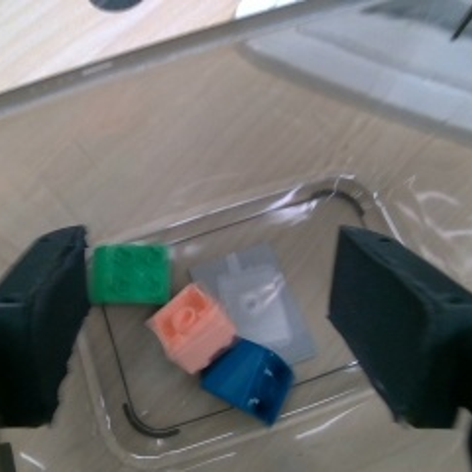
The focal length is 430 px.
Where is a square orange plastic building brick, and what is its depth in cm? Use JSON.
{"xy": [193, 329], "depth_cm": 21.0}
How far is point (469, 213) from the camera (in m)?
0.26
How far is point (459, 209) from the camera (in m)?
0.26
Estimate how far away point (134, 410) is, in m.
0.23
